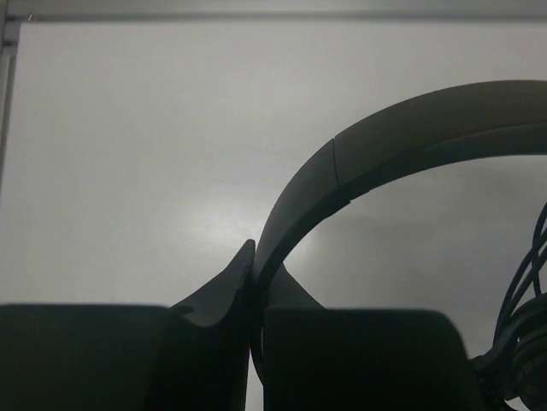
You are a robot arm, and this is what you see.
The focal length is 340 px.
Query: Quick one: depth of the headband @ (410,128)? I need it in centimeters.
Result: 6.4 centimeters
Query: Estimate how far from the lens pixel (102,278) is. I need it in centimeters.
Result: 33.9 centimeters
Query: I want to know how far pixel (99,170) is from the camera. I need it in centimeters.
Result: 34.3 centimeters
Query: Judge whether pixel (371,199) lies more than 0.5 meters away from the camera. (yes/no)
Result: no
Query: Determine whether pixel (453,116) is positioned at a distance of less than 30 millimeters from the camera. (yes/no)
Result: no
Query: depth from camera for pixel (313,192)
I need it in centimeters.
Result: 7.6 centimeters
